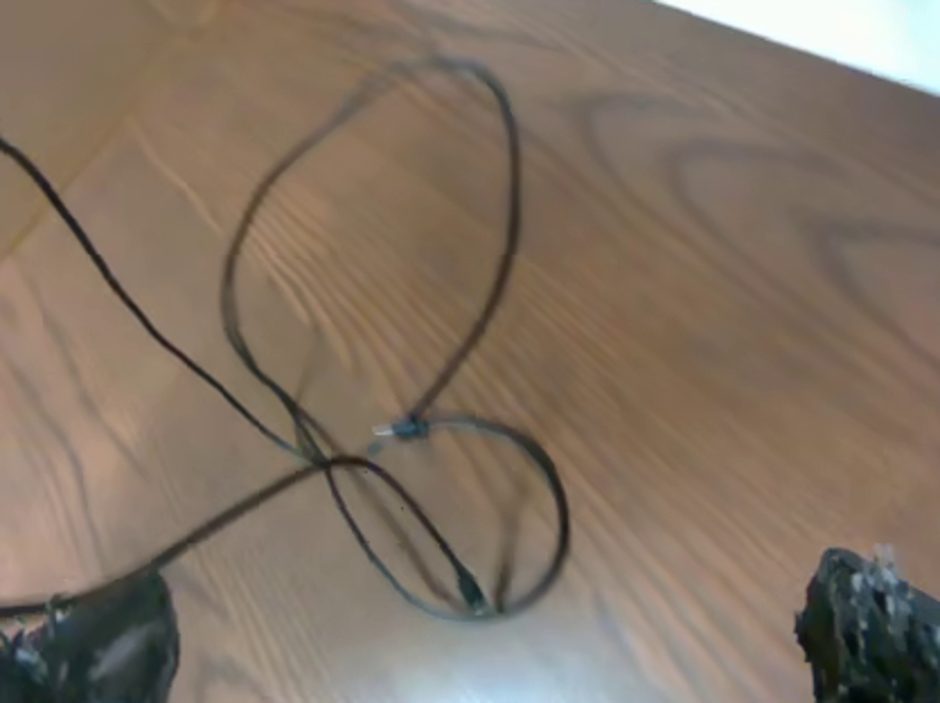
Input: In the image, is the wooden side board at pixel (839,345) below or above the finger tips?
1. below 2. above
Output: 2
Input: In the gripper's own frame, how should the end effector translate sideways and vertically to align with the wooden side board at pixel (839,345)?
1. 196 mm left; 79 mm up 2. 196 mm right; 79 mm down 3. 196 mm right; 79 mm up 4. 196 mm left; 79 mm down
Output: 2
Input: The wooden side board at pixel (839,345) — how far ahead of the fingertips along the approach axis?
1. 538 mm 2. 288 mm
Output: 2
